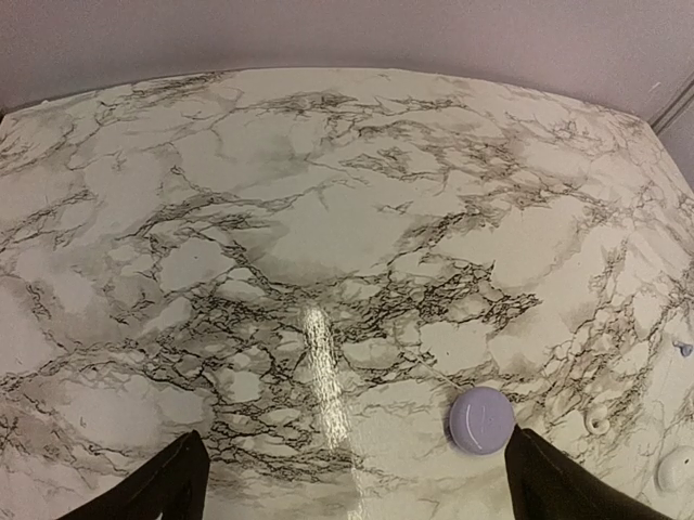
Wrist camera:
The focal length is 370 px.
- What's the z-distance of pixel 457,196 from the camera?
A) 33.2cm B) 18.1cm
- A) 33.2cm
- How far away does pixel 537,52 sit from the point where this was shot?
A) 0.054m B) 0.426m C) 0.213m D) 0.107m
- B) 0.426m
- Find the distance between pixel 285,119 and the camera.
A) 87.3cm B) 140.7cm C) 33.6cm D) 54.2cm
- C) 33.6cm
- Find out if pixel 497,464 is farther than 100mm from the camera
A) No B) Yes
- B) Yes
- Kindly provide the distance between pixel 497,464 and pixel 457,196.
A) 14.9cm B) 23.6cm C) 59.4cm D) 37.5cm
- B) 23.6cm
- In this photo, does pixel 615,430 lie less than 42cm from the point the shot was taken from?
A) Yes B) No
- A) Yes
